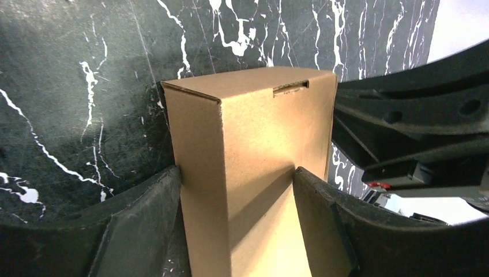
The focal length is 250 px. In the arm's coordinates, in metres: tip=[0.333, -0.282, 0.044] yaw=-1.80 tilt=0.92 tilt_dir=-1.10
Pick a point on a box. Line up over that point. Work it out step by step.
Box: pixel (250, 116)
Where the gripper would land: (236, 170)
Error right in the image ~ -0.016 m (as if seen from straight overhead; perspective puts the point's pixel right of the landing spot)
Error up in the image ~ 0.039 m
Image right, in the arm's axes = (cos(yaw), sin(yaw)) = (cos(-1.80), sin(-1.80)) = (-0.227, -0.974)
Image up, in the arm's axes = (-sin(yaw), cos(yaw)) = (0.974, -0.227)
Move = error right * image right + error up * image up = -0.016 * (-0.227, -0.974) + 0.039 * (0.974, -0.227) = (0.042, 0.007) m
Target = tip + move = (0.333, -0.282) + (0.042, 0.007) = (0.375, -0.275) m
Distance to move = sqrt(0.042**2 + 0.007**2) = 0.043 m
Already lined up (within 0.02 m)? 0.043 >= 0.02, so no
